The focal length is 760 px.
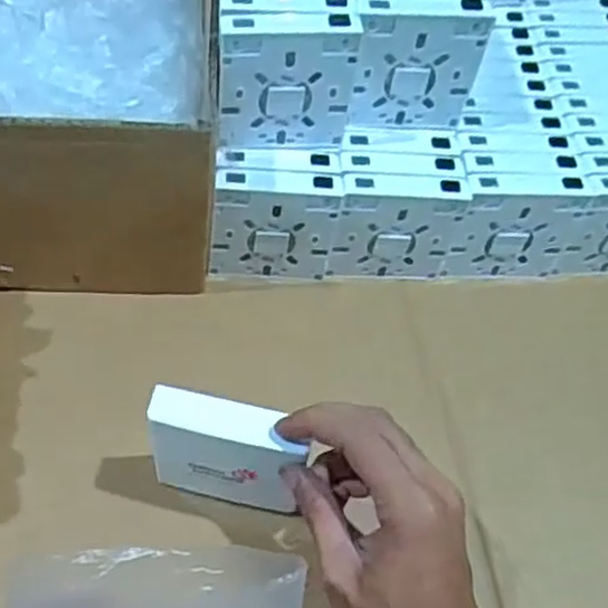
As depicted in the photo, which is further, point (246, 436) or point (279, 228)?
point (279, 228)

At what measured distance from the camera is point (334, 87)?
1.629ft

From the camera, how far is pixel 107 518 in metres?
0.44

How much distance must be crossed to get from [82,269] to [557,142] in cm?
35.2

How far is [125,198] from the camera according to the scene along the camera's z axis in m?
0.47

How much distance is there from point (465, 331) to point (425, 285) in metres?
0.05

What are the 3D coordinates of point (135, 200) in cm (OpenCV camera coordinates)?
(-10.7, -6.5, 47.6)

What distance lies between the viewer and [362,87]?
0.53 m

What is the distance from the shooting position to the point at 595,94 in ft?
2.01

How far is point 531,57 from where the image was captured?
0.63 meters

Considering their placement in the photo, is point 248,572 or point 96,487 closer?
point 248,572

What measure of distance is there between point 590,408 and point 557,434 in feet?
0.11

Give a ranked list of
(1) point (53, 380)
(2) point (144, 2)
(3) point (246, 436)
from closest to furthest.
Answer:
(3) point (246, 436) → (1) point (53, 380) → (2) point (144, 2)

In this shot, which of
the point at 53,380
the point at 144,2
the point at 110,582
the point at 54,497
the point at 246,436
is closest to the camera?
the point at 110,582

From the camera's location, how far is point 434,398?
535mm

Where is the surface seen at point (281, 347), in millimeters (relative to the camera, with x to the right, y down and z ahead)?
(-17, 30, 530)

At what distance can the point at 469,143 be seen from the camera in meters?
0.56

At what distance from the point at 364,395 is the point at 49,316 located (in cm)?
22.6

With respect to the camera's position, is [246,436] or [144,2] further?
[144,2]

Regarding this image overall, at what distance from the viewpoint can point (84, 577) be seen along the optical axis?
30.5cm

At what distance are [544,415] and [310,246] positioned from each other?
0.658ft

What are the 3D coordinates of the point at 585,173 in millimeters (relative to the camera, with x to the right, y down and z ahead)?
(192, -89, 555)

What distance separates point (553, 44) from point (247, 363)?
14.48 inches
